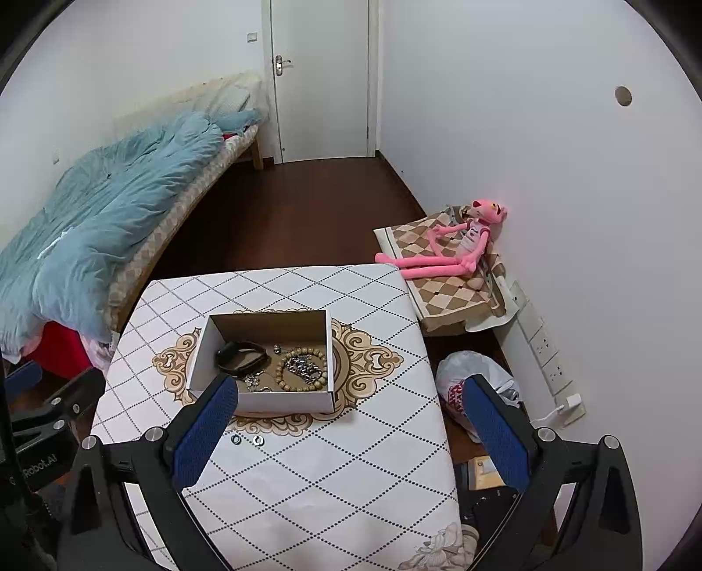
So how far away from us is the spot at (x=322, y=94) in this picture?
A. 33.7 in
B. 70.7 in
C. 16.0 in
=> B. 70.7 in
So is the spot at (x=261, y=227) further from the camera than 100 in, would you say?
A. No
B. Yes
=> A. No
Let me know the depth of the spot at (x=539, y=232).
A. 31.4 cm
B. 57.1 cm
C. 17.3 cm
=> B. 57.1 cm
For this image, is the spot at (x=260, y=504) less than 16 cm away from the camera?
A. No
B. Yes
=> A. No
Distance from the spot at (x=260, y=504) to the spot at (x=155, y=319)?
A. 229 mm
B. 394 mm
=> B. 394 mm
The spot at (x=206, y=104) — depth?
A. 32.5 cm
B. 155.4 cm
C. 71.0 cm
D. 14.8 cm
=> B. 155.4 cm
